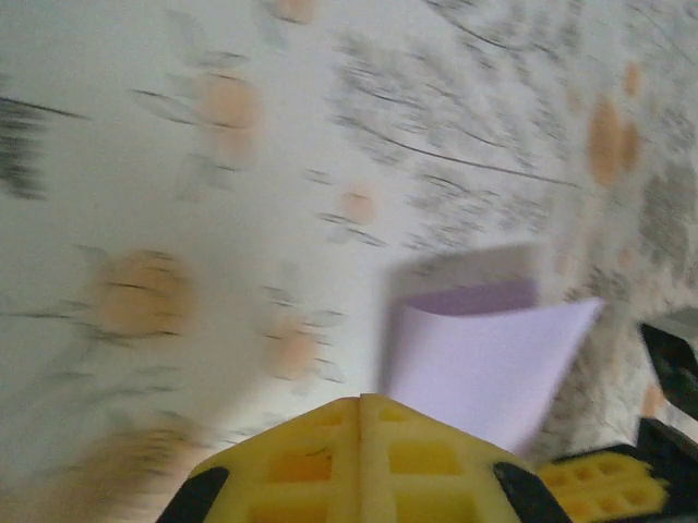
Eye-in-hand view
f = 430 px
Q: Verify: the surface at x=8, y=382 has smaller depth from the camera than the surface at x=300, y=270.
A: yes
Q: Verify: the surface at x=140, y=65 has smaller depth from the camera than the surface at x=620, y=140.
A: yes
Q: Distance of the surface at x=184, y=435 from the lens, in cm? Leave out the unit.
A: 9.1
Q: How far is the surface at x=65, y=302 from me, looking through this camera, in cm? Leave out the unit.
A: 7.5
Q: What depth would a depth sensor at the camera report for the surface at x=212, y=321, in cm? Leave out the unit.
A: 9.3
